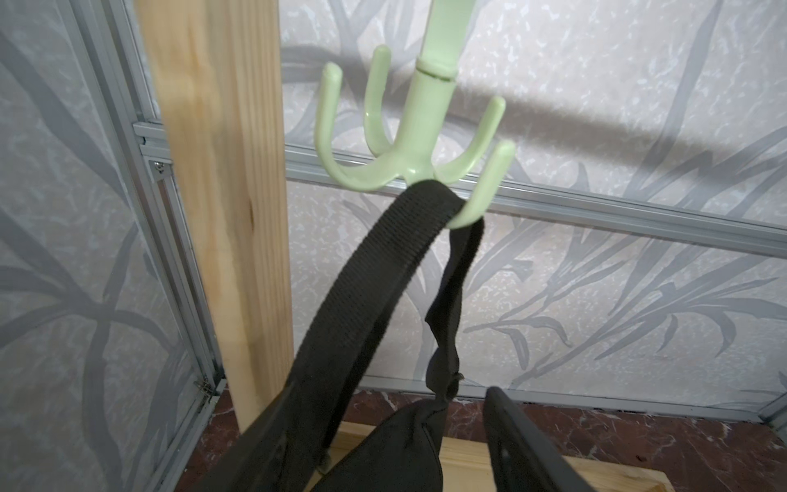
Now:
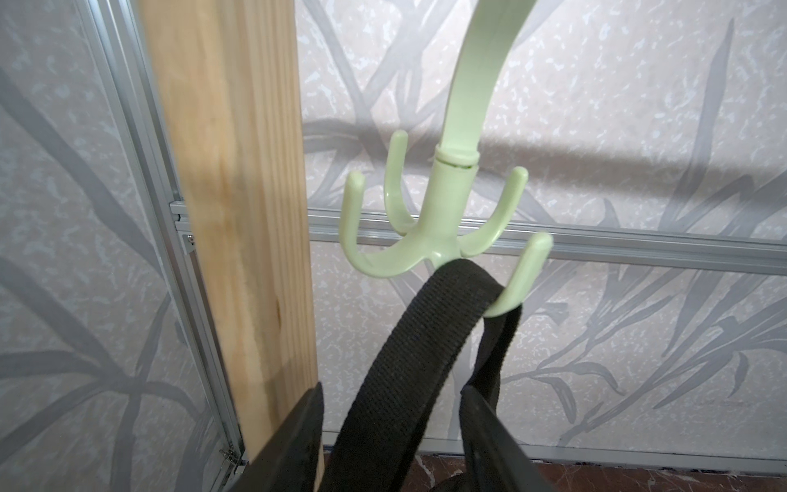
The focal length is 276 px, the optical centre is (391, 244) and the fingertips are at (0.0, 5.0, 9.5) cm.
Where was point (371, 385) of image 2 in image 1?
[339, 286]
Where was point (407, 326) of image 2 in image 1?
[377, 235]
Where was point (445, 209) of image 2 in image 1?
[422, 124]
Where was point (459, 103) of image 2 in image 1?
[441, 6]
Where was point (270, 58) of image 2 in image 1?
out of view
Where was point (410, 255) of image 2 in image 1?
[385, 172]
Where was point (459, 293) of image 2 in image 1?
[427, 205]
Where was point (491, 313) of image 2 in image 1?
[455, 224]
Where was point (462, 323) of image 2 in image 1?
[427, 229]
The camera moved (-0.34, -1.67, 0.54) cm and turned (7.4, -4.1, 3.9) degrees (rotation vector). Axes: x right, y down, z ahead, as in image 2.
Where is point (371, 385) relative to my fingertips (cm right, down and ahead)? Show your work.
Same point in image 1: (339, 286)
Lens distortion: small, but non-square pixels can throw off triangulation
Depth ≈ 9.3 cm
Right of the camera ≈ -0.7 cm
Down from the camera ≈ 4.4 cm
From the fingertips = (right, down, depth) − fingertips = (-0.7, 4.4, 9.3) − (0.0, 5.0, 9.5) = (-0.7, -0.6, -0.2) cm
Would closing now pinch that exact spot? yes
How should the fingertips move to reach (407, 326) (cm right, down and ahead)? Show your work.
Same point in image 1: (377, 235)
Lens distortion: small, but non-square pixels can throw off triangulation
Depth ≈ 9.4 cm
Right of the camera ≈ 0.5 cm
Down from the camera ≈ 2.6 cm
From the fingertips = (right, down, depth) − fingertips = (0.5, 2.6, 9.4) − (0.0, 5.0, 9.5) = (0.5, -2.4, -0.1) cm
Would closing now pinch that exact spot? no
